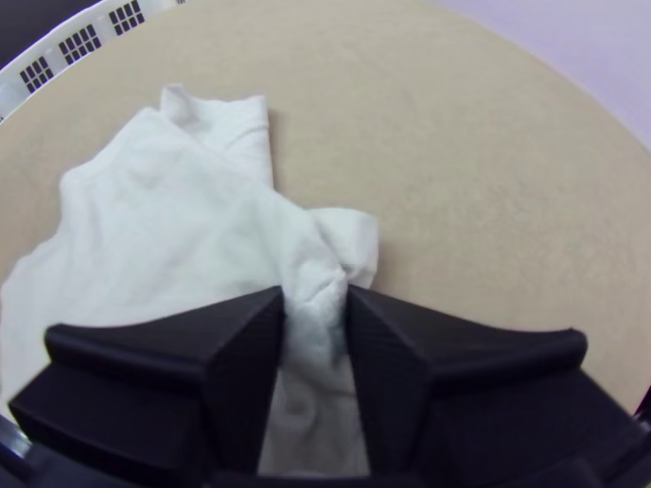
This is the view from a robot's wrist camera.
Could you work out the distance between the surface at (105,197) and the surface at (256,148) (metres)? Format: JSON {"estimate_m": 0.087}
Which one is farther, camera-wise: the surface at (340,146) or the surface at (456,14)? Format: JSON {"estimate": "surface at (456,14)"}
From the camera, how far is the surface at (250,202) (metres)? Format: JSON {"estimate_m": 0.128}
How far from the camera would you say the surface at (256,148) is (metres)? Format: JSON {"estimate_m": 0.155}
